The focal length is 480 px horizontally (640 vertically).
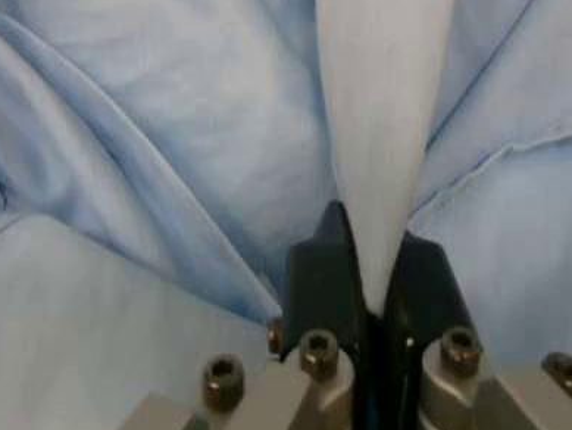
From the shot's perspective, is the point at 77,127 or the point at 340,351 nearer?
the point at 340,351

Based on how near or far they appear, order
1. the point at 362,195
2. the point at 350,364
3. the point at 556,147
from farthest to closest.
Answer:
the point at 556,147, the point at 362,195, the point at 350,364

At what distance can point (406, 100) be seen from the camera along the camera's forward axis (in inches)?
4.44

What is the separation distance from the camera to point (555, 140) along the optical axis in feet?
0.51

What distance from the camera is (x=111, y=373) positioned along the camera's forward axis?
147mm

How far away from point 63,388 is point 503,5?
16.8 centimetres

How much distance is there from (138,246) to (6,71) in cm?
5.4

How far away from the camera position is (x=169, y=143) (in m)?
0.15

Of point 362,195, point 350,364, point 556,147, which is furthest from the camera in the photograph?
point 556,147

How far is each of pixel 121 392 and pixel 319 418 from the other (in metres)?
0.08

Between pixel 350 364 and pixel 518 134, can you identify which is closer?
pixel 350 364

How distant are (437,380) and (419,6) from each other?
0.218 feet

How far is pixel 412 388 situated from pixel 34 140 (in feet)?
0.41

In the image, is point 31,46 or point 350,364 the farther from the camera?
point 31,46

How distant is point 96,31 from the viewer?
0.15 m

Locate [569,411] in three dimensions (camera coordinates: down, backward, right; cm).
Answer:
(2.3, -7.1, 4.4)

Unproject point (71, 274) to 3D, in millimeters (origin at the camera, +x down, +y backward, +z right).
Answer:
(14, -152, -67)

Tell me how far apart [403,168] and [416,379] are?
0.124ft

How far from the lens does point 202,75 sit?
0.495ft

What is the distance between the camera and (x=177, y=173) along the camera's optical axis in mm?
153

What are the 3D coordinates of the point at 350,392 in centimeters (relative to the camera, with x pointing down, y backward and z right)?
(2.5, -8.9, 1.2)

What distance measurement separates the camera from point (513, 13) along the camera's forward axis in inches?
6.18

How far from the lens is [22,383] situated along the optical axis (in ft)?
0.48
